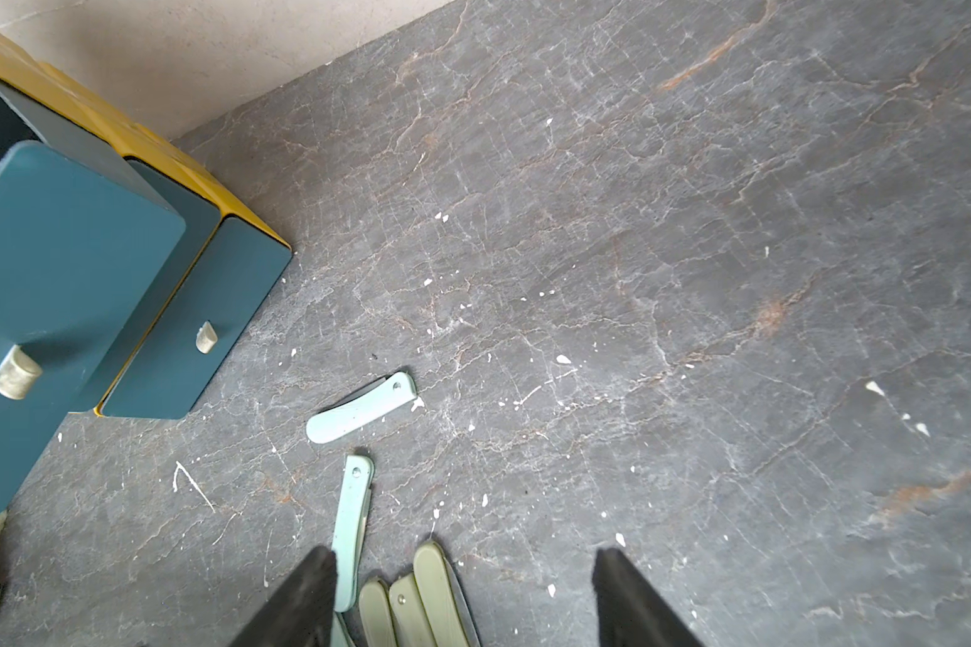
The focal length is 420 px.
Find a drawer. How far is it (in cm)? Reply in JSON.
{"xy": [243, 262], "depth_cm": 35.7}
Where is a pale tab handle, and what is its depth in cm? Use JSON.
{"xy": [17, 374], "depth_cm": 18.2}
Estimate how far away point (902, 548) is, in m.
0.201
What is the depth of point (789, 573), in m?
0.214
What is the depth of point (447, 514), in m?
0.285
